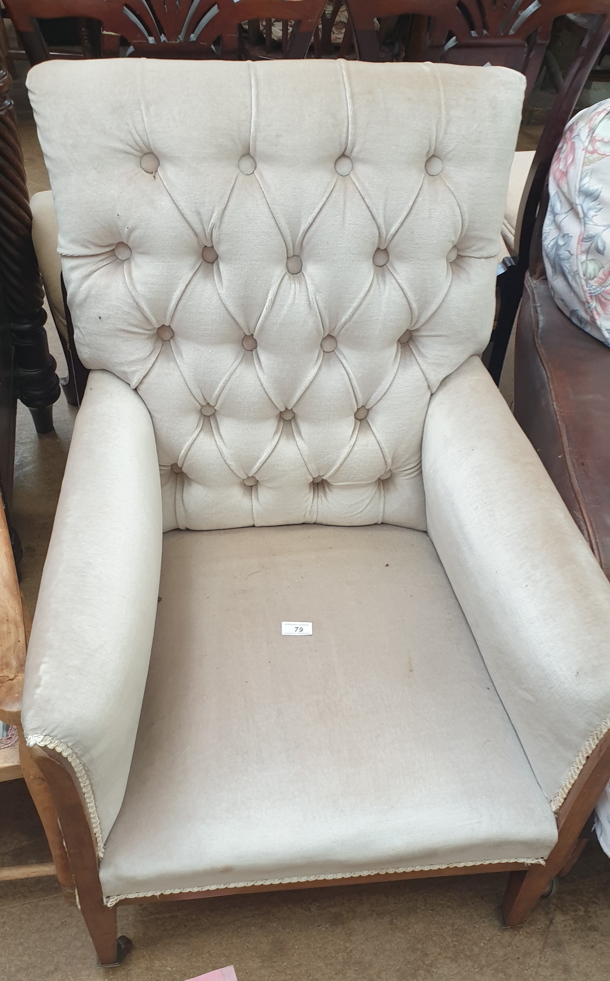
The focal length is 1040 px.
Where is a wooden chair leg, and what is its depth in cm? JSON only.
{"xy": [82, 856], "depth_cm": 120.4}
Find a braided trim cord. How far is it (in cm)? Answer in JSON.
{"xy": [324, 878], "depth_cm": 130.1}
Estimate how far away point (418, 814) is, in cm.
126.4
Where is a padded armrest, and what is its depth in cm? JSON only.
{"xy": [100, 598], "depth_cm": 120.6}
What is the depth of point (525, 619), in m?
1.276
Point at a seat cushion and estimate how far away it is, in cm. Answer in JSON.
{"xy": [316, 721], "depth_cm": 132.9}
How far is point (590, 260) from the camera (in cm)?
164.4
